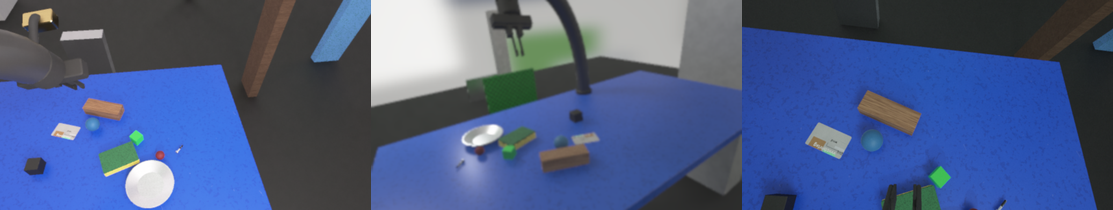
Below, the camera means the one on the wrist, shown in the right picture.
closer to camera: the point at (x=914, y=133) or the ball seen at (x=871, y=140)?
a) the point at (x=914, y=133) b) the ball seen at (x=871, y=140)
b

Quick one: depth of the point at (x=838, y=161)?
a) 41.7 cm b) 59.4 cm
a

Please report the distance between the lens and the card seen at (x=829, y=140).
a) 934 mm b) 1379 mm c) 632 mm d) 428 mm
d

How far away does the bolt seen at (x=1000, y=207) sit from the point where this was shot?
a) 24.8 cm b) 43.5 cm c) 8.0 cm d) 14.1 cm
b

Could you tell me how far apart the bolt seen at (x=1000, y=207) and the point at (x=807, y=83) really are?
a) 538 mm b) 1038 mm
a

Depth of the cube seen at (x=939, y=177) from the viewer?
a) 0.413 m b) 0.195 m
a

